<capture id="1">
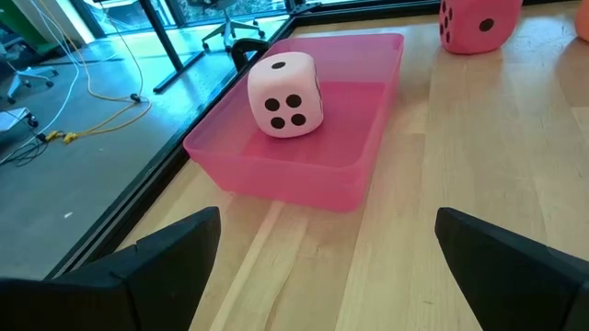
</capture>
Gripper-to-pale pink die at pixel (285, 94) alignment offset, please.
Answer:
left by 1 inch, then up by 1 inch
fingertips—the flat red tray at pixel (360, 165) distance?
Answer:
about 5 inches
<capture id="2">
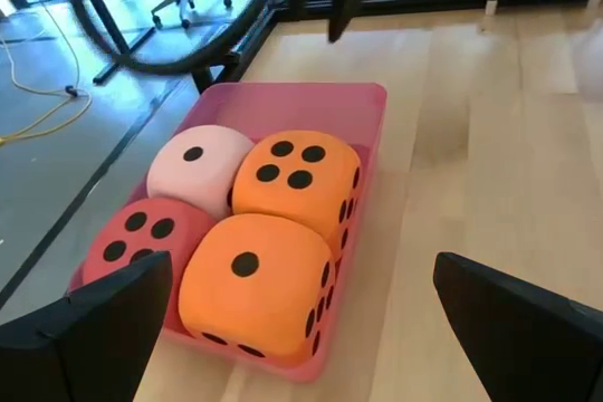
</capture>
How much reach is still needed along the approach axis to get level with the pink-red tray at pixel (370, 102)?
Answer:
about 10 inches
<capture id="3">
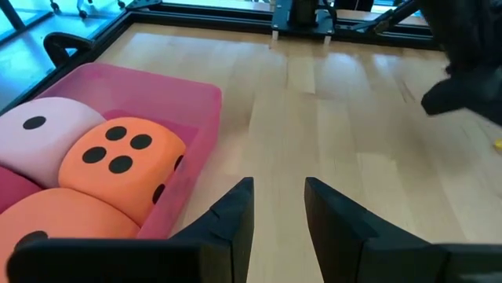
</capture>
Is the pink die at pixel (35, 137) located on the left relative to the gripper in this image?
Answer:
yes
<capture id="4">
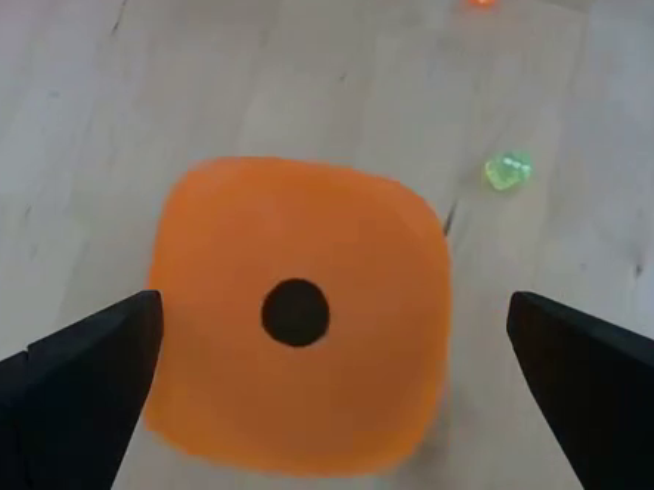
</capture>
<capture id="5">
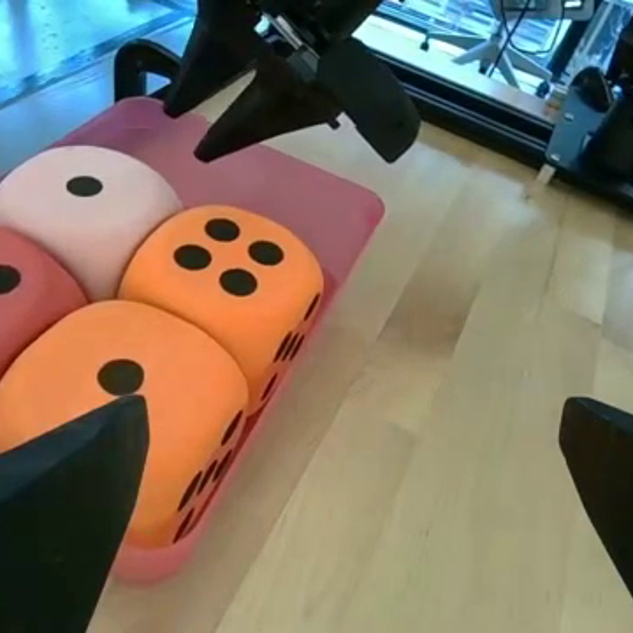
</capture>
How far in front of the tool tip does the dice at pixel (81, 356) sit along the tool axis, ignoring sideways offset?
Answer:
about 4 inches
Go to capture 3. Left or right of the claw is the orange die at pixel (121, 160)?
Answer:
left
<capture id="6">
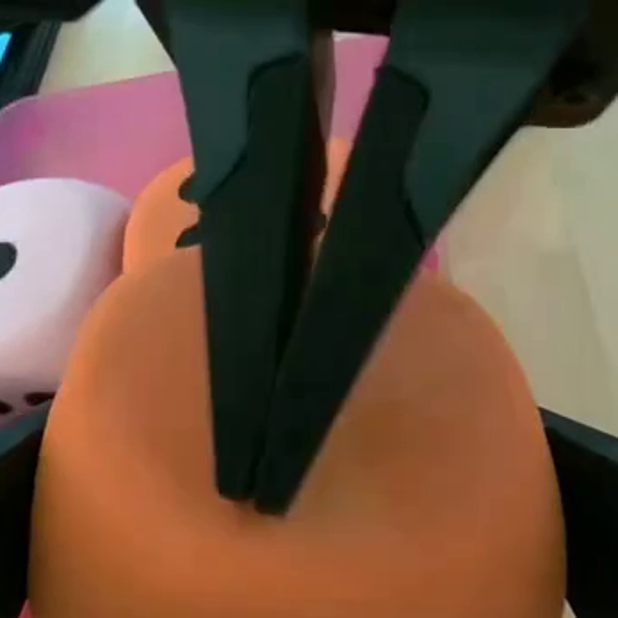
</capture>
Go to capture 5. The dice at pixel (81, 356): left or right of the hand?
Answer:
left
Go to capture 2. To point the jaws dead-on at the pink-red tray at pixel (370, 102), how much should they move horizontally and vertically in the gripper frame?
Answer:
right by 3 inches, then up by 1 inch
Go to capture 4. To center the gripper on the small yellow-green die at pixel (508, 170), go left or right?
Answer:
right
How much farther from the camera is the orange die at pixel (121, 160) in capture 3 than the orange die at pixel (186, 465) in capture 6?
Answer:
5 inches
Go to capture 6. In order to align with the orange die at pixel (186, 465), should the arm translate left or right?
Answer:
left
